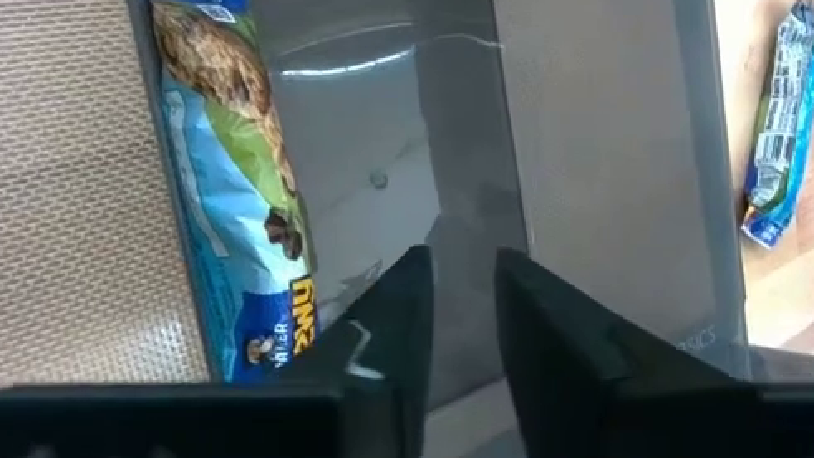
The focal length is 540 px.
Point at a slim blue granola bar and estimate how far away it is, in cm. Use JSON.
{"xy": [239, 198], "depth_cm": 13.2}
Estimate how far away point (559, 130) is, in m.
0.23
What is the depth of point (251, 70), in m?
0.14
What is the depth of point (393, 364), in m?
0.06
